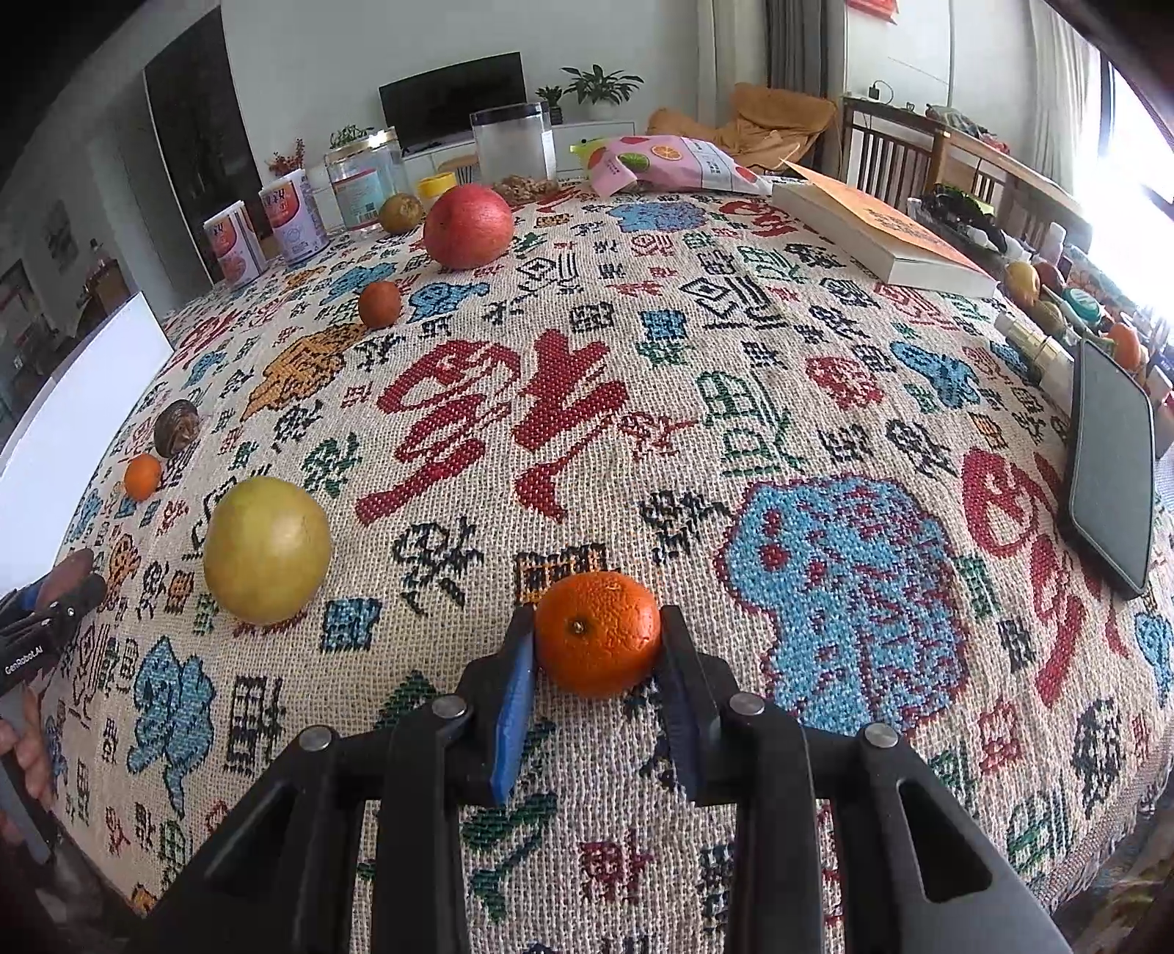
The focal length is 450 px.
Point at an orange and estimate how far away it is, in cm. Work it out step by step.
Position in the image: (596, 624)
Edge pixels: (535, 634), (660, 634)
Size in the image = 660 − 535 = 125 px
Real size ≈ 3.0 cm
Distance = focal length × real size / size in the image = 450 × 3.0 / 125 = 10.8 cm
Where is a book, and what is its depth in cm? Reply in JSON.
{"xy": [899, 249], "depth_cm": 23.8}
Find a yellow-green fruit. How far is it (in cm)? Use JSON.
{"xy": [266, 548], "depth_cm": 11.4}
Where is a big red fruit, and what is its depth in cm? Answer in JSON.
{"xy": [470, 220], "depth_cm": 25.3}
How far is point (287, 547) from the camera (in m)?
0.119
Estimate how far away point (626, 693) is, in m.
0.117
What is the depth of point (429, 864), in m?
0.040
